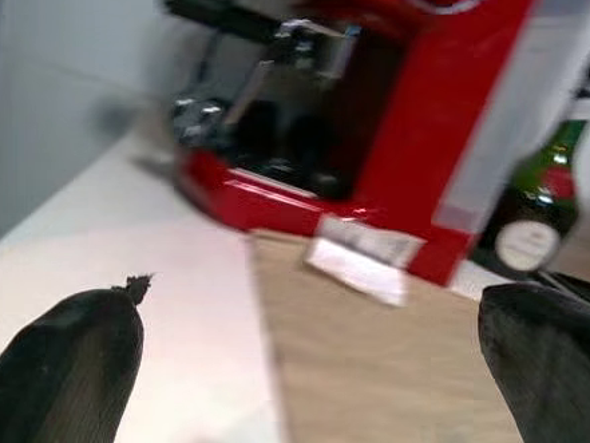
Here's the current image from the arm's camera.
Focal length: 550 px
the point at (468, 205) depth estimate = 0.432 metres
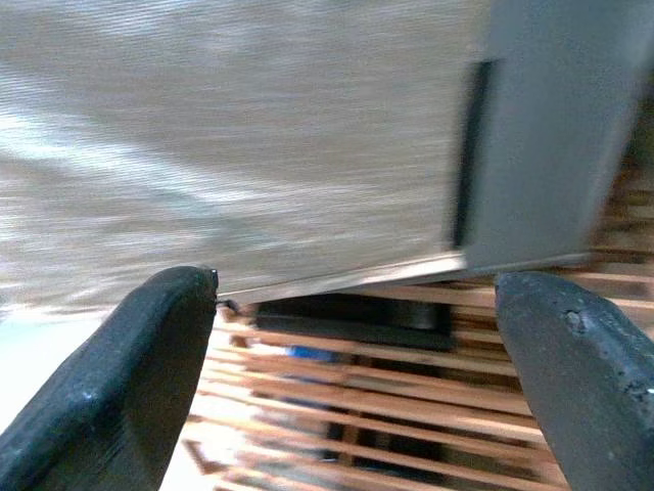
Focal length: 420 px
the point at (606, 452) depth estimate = 0.064 metres
